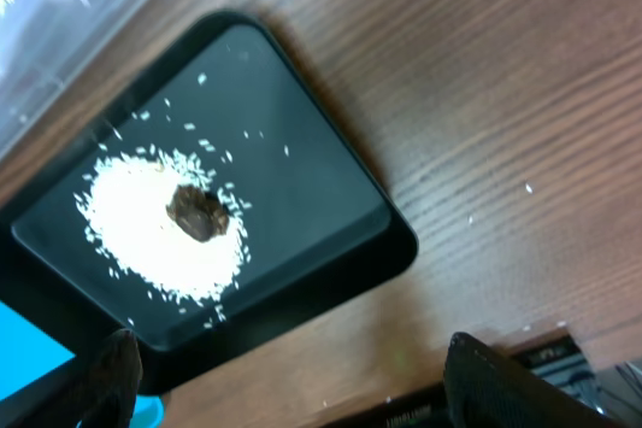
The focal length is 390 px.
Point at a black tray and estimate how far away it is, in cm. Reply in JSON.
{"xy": [333, 241], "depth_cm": 28.8}
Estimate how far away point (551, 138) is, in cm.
24.2
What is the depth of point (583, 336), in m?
0.321
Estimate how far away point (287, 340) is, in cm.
34.5
